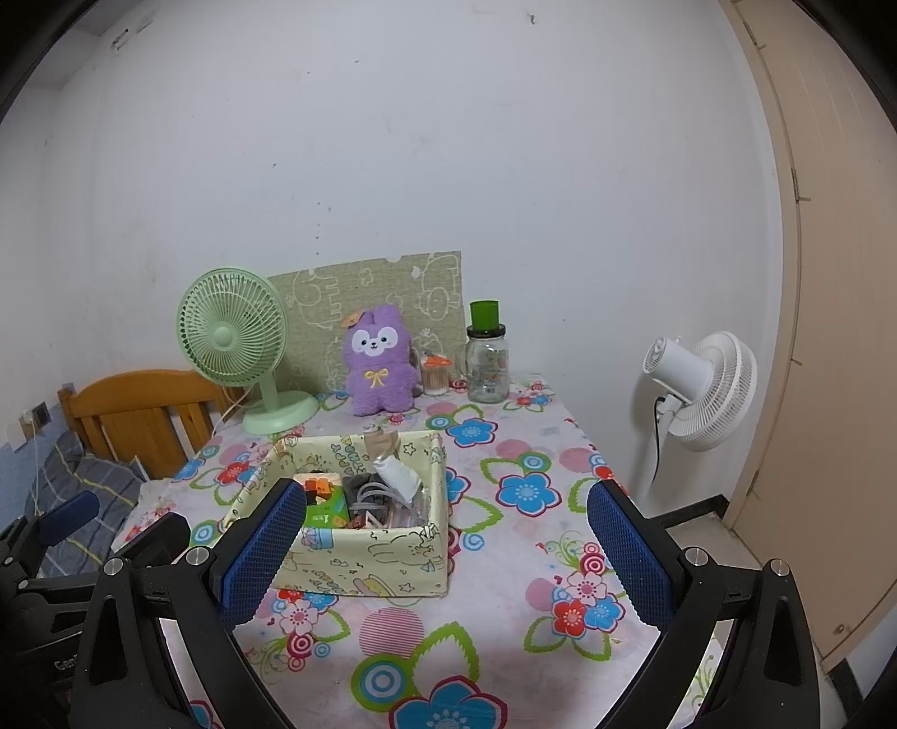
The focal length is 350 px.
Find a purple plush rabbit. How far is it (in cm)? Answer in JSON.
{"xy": [381, 381], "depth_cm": 63.8}
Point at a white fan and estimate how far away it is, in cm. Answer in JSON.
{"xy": [711, 381], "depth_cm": 59.6}
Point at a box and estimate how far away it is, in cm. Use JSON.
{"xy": [378, 563], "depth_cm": 25.5}
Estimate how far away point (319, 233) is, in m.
0.66
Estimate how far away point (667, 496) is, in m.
1.02
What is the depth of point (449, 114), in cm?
56.9
